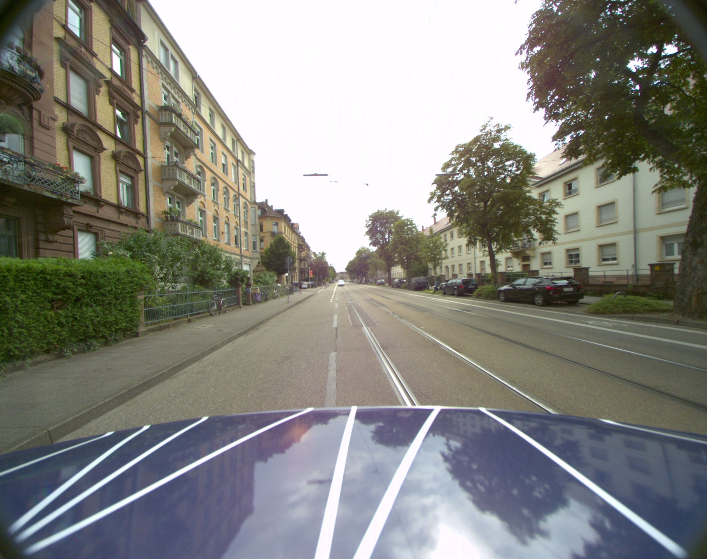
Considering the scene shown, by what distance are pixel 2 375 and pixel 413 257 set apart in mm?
38406

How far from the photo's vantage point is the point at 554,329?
6985 millimetres

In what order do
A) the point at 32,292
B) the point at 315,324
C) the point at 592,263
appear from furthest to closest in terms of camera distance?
the point at 592,263 > the point at 315,324 > the point at 32,292

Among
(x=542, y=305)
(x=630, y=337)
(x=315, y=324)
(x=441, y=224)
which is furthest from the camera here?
(x=441, y=224)

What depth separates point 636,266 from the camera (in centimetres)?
1684

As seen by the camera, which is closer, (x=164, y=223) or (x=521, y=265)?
(x=164, y=223)

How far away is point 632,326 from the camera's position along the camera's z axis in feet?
23.6

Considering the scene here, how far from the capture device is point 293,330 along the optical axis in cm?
882

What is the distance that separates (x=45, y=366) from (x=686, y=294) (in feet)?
51.6

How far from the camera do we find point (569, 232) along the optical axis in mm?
21620

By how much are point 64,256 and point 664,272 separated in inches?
1029

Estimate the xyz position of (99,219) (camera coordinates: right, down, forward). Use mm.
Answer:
(-12609, -3088, 12244)

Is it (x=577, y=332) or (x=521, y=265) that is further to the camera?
(x=521, y=265)

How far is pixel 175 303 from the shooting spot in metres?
11.2

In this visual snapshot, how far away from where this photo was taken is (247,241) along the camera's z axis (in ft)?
107

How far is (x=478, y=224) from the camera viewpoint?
17.9 metres

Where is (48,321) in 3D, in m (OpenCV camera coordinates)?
(-6.07, 0.78, 4.91)

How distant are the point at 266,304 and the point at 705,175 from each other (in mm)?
19296

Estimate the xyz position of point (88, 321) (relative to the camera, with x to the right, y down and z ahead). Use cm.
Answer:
(-604, 90, 563)

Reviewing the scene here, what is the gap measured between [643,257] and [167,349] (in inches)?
1031

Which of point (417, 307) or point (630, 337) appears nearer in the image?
point (630, 337)

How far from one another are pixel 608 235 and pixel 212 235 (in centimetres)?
3283

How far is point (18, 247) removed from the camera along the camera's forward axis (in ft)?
30.6
